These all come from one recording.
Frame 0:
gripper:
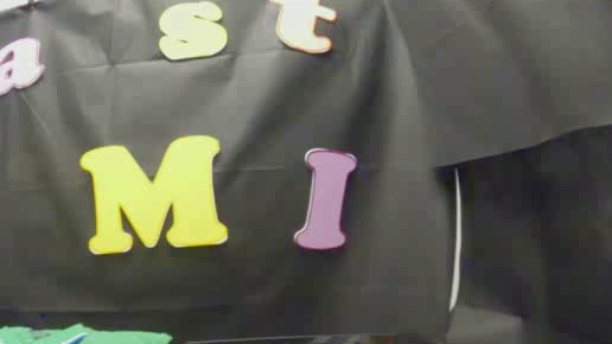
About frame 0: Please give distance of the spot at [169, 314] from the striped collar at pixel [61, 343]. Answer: About 448 mm apart.
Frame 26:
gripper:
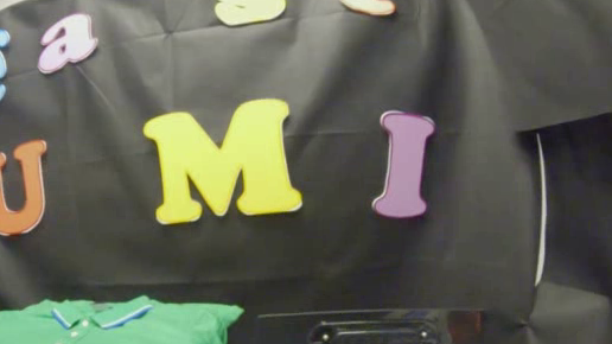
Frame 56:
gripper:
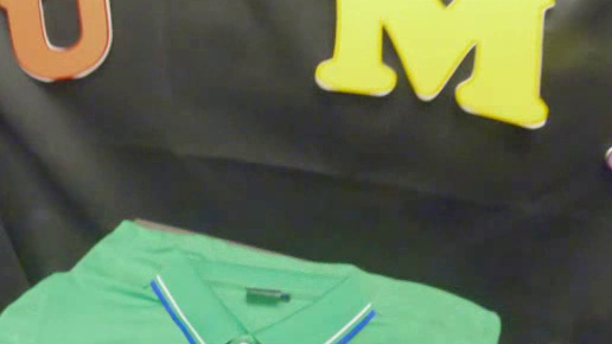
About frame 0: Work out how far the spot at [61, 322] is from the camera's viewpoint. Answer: It's roughly 802 mm from the lens.
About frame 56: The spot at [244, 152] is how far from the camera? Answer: The spot at [244, 152] sits about 677 mm away.
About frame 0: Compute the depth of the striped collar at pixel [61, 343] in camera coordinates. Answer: I'd estimate 446 mm.
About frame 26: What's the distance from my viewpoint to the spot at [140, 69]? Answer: Depth: 916 mm.
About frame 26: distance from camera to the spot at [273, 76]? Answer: The camera is 911 mm from the spot at [273, 76].
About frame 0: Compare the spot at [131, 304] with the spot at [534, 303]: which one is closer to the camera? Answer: Closer: the spot at [534, 303]
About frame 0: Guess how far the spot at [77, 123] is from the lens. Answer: Somewhere near 872 mm.
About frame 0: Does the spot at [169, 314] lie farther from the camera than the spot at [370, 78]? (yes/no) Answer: No
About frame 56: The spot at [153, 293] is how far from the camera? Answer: It's 257 mm away.
